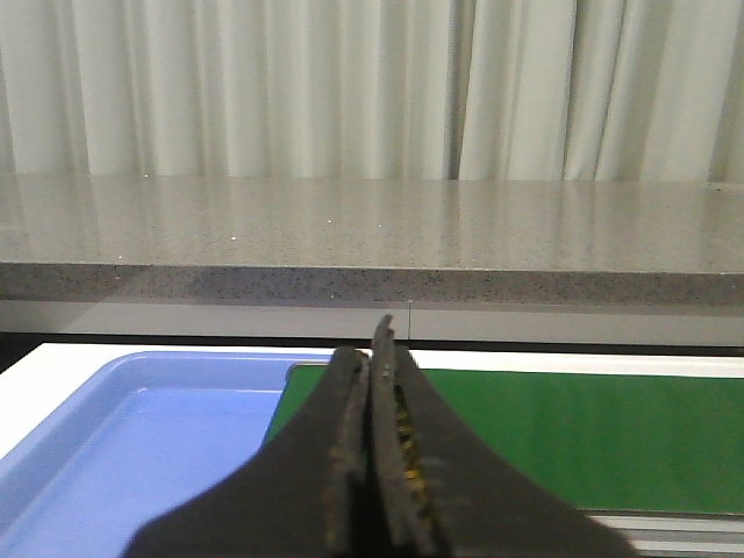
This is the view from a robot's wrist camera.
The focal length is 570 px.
To point right at the blue tray at (128, 442), I need to shift 7.2 in to the left and 8.6 in down.
The gripper's remaining advance to be level with the blue tray at (128, 442) is 10.6 in.
